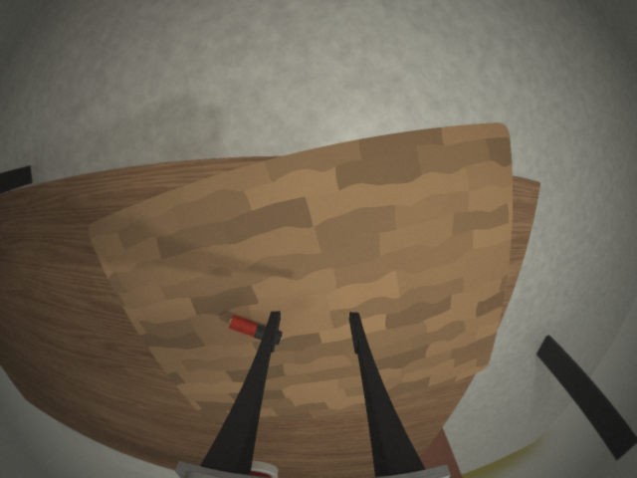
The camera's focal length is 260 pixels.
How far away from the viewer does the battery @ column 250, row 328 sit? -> 22.8 cm
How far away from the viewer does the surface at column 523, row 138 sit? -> 95.3 cm
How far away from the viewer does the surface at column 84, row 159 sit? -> 89.0 cm
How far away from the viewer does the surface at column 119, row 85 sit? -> 79.2 cm
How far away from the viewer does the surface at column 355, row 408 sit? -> 30.2 cm
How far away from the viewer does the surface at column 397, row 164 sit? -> 19.4 cm
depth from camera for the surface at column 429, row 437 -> 36.4 cm
